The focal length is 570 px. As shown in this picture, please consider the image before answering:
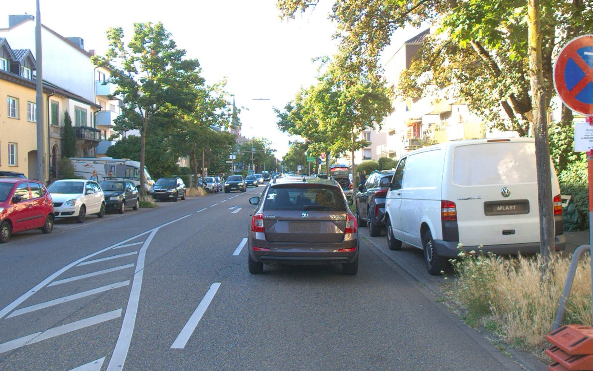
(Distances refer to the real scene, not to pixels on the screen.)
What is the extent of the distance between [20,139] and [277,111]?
24482mm

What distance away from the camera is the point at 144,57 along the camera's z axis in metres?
29.1

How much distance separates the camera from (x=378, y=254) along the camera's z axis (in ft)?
37.1

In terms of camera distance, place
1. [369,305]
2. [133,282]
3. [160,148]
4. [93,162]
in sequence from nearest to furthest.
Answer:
[369,305]
[133,282]
[93,162]
[160,148]

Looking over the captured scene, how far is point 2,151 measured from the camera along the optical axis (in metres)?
37.1

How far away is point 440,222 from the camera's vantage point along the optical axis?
8.40 metres

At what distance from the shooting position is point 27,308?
6850 millimetres

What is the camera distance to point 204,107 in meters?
45.8

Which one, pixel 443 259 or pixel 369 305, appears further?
pixel 443 259

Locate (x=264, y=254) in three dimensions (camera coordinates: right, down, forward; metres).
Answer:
(-0.45, 0.93, 8.10)

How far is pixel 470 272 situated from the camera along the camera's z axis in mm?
6338

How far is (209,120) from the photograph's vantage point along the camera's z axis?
159 feet

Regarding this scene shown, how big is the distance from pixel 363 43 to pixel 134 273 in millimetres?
10504

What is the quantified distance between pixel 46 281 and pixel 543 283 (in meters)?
6.87

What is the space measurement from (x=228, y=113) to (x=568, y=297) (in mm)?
41518

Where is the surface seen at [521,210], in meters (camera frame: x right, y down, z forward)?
(3.17, 0.33, 8.05)

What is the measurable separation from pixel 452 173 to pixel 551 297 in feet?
9.86

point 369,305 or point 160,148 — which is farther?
point 160,148

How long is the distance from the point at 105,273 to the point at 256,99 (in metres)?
44.0

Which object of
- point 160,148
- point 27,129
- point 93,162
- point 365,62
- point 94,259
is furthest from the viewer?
point 160,148

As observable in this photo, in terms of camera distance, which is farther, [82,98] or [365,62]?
[82,98]

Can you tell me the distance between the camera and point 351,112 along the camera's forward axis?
24764 millimetres

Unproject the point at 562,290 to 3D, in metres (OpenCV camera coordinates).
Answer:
(2.54, 0.95, 5.46)
